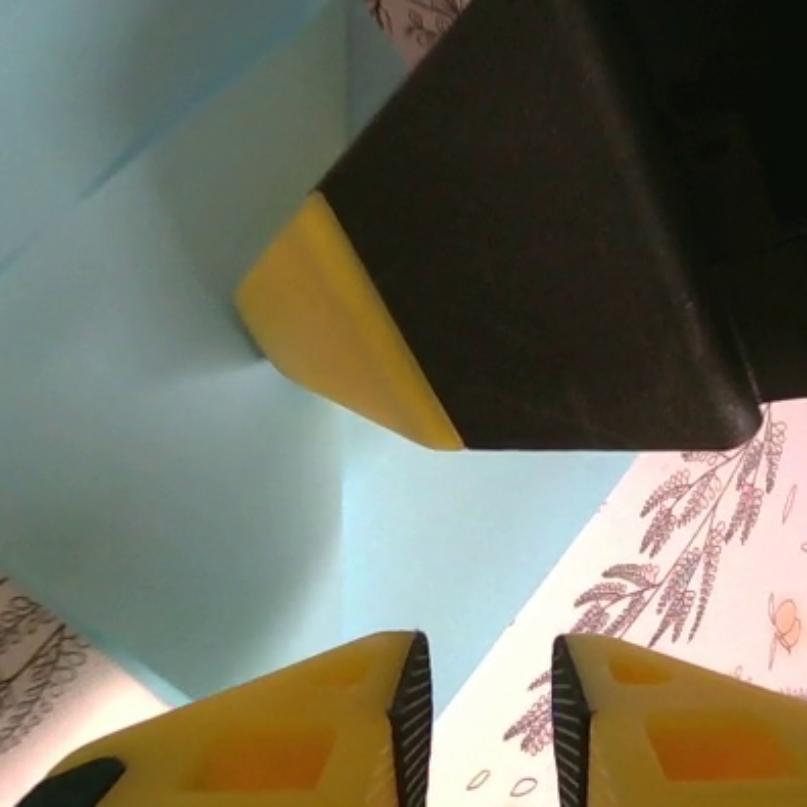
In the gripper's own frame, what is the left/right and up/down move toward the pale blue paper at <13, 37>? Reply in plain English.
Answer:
Relative to where the gripper currently aims, the pale blue paper at <13, 37> lies 0.062 m to the left and 0.067 m up.
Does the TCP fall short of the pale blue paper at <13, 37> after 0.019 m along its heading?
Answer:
yes
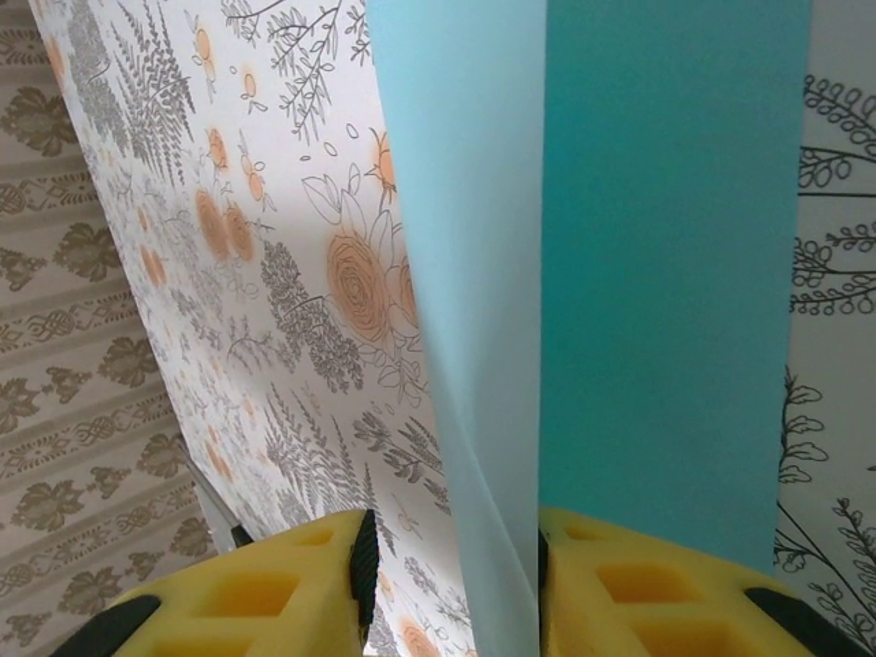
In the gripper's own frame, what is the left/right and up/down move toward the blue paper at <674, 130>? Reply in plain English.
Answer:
Relative to where the gripper currently aims, the blue paper at <674, 130> lies 0.037 m to the right and 0.064 m up.
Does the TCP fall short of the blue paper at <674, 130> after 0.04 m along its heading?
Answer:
no
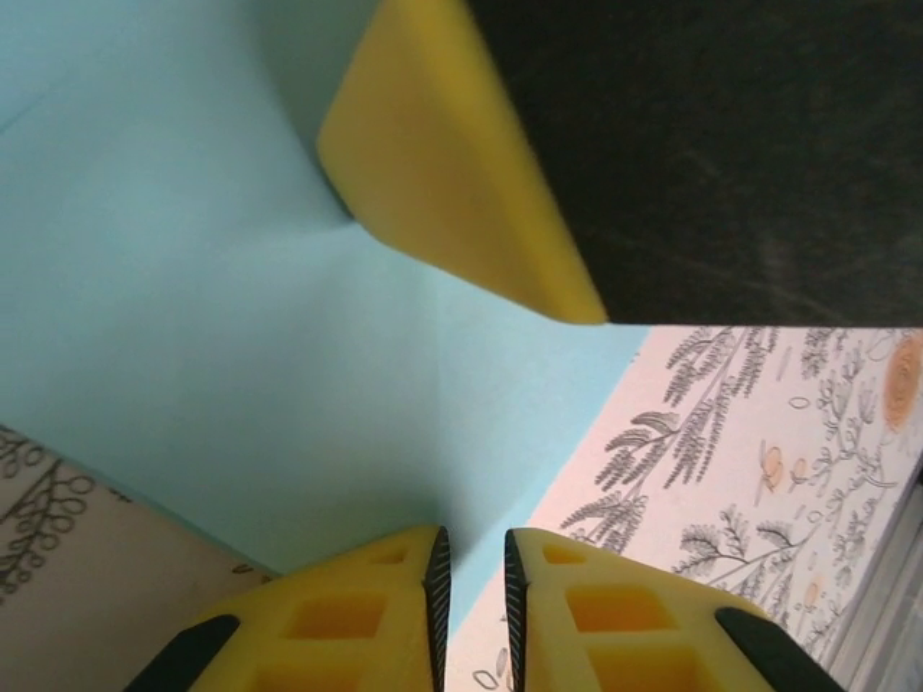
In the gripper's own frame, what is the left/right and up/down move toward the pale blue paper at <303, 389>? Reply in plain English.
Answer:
Relative to where the gripper currently aims, the pale blue paper lies 0.025 m to the left and 0.032 m up.
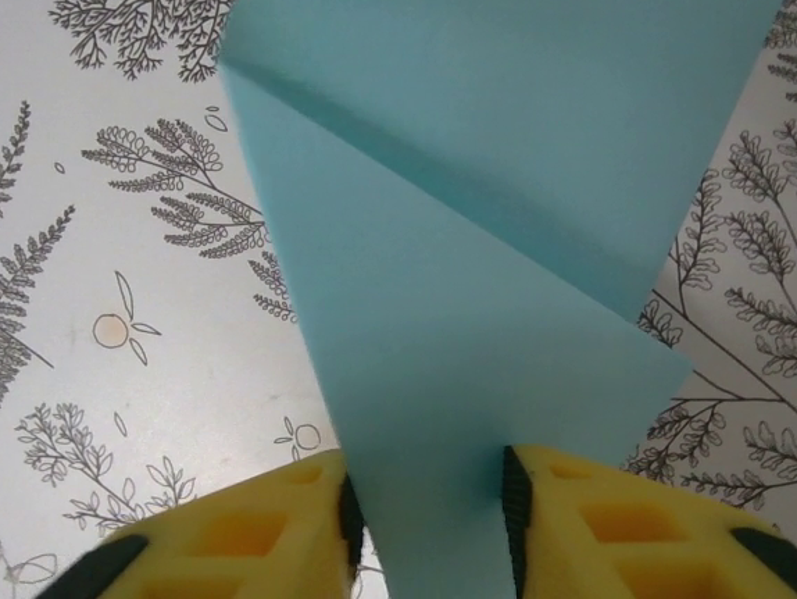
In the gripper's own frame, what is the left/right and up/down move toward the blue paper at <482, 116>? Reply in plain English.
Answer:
Relative to where the gripper currently aims, the blue paper at <482, 116> lies 0.011 m to the right and 0.051 m up.
